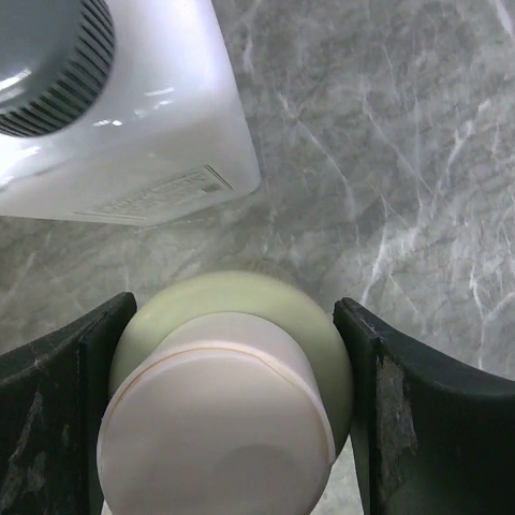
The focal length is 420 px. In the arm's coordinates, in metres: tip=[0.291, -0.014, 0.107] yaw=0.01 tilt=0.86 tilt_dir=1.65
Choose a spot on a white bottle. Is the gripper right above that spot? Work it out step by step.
White bottle: pixel (153, 149)
Going straight down, the gripper lands at: (245, 302)
Offset right in the image ≈ -0.017 m
Offset up in the image ≈ 0.042 m
Image right, in the arm's axes = (cos(yaw), sin(yaw)) = (cos(0.01), sin(0.01)) = (1.000, 0.010)
Image up, in the arm's axes = (-sin(yaw), cos(yaw)) = (-0.010, 1.000)
Move = offset right · image right + offset up · image up = -0.017 · (1.000, 0.010) + 0.042 · (-0.010, 1.000) = (-0.017, 0.042) m
New position = tip + move = (0.291, -0.014) + (-0.017, 0.042) = (0.274, 0.028) m
Distance to move = √((-0.017)² + 0.042²) = 0.045 m
Lined up (within 0.02 m)? 0.045 ≥ 0.02, so no
